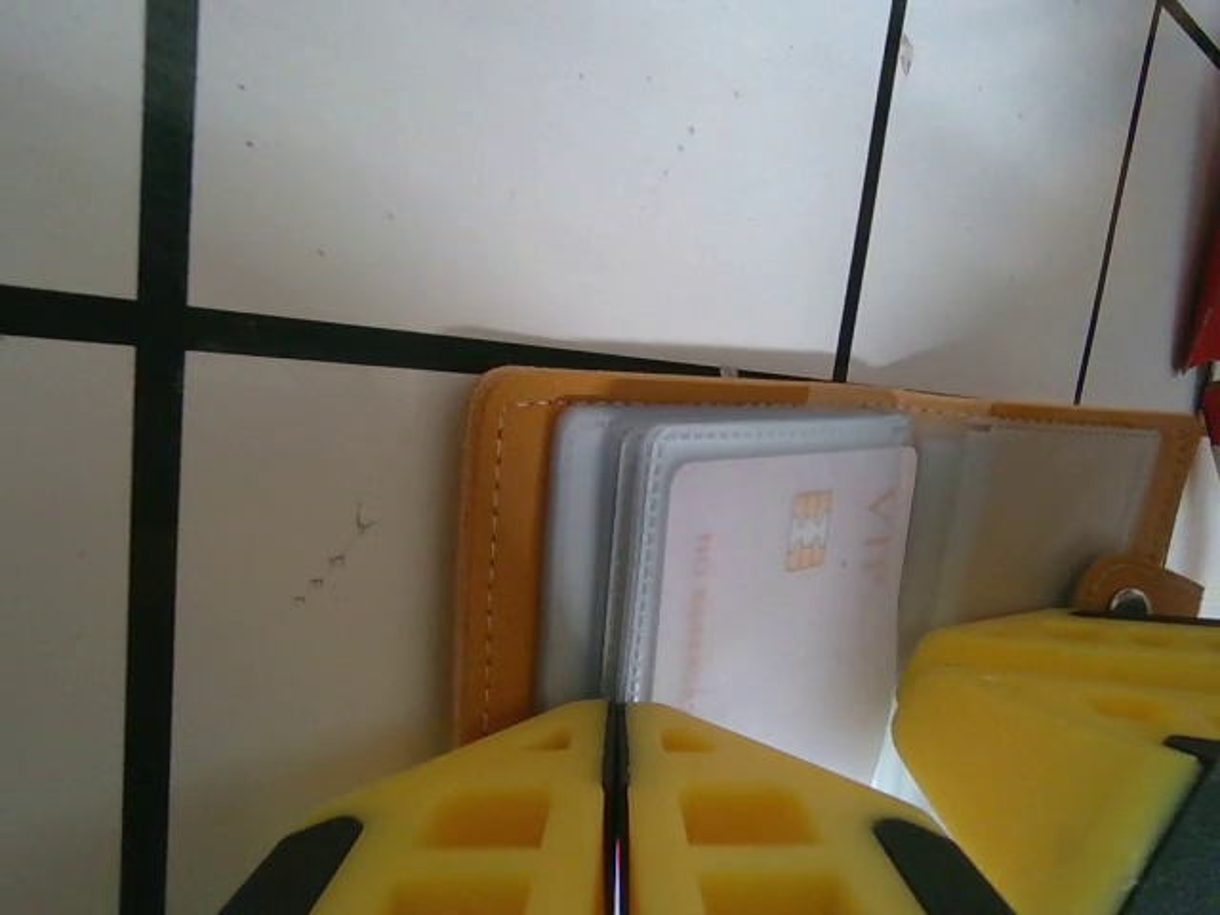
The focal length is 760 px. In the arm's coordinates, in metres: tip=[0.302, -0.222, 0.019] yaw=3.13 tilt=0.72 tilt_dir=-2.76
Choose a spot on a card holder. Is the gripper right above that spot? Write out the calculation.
Card holder: pixel (502, 553)
Where the gripper would land: (562, 698)
Error right in the picture ≈ -0.012 m
Error up in the picture ≈ 0.026 m
Picture right, in the arm's axes = (cos(yaw), sin(yaw)) = (cos(3.13), sin(3.13)) = (-1.000, 0.012)
Picture up, in the arm's axes = (-sin(yaw), cos(yaw)) = (-0.012, -1.000)
Move = error right × picture right + error up × picture up = -0.012 × (-1.000, 0.012) + 0.026 × (-0.012, -1.000) = (0.012, -0.026) m
New position = tip + move = (0.302, -0.222) + (0.012, -0.026) = (0.314, -0.248) m
Length of the move = √(0.012² + (-0.026)²) = 0.029 m
Lined up (within 0.02 m)? 0.029 ≥ 0.02, so no
